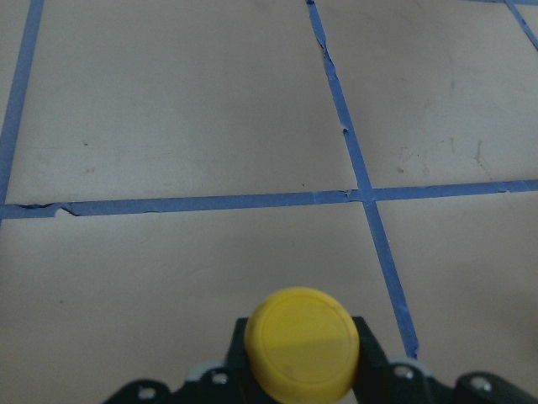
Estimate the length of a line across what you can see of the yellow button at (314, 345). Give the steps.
Real size ≈ 3.8 cm
Edges: (245, 345), (358, 345)
Apparent size = 358 − 245 = 113 px
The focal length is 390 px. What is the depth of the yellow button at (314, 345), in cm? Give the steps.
Depth = focal length × real size / apparent size = 390 × 3.8 / 113 = 13.1 cm
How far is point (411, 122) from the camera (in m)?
0.33
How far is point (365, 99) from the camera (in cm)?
33.1
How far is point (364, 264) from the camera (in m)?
0.26
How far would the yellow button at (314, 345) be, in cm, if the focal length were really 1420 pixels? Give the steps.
Depth = focal length × real size / apparent size = 1420 × 3.8 / 113 = 47.8 cm
